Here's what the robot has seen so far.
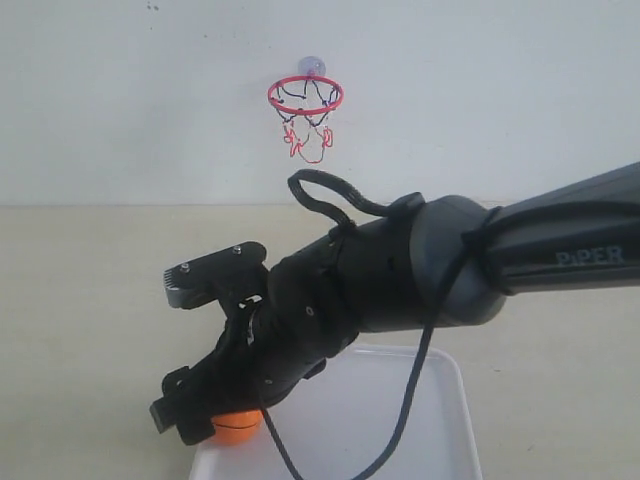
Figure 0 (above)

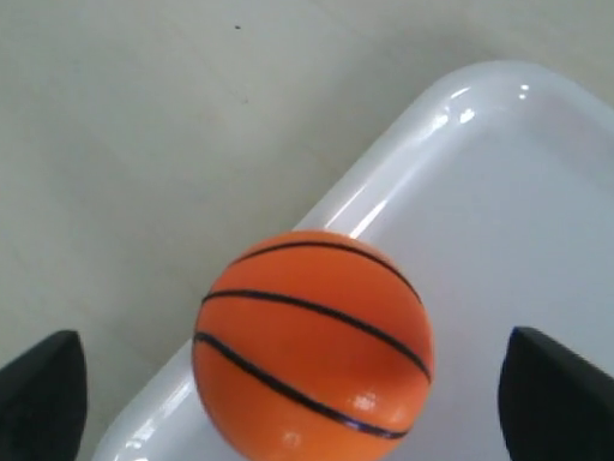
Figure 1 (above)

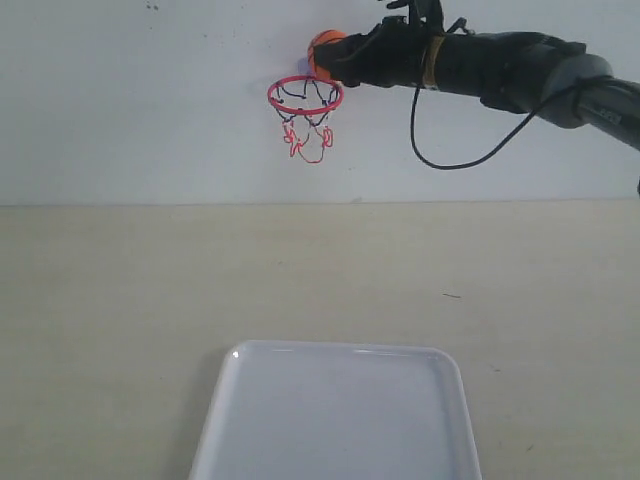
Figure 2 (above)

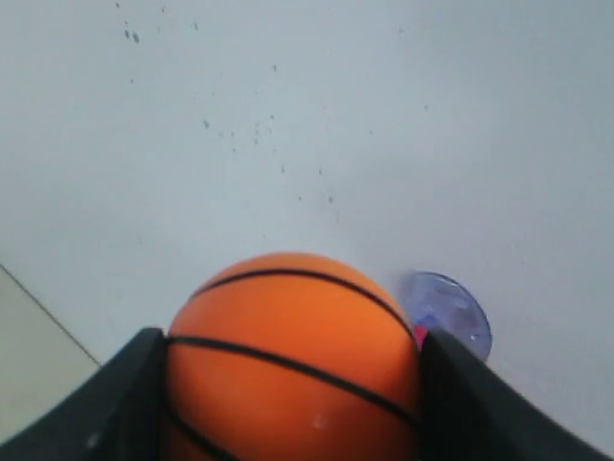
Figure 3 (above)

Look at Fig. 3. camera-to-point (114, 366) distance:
10 cm.
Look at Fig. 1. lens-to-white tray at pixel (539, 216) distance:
19 cm.
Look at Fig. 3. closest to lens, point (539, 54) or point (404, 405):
Point (404, 405).
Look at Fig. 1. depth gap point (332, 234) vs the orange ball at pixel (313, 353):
2 cm.
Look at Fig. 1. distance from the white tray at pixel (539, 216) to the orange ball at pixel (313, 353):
10 cm.
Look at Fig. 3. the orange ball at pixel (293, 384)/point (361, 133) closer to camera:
The orange ball at pixel (293, 384).
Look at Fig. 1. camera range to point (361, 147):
20 cm.
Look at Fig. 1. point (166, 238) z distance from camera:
20 cm.
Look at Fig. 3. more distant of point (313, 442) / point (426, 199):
Point (426, 199).
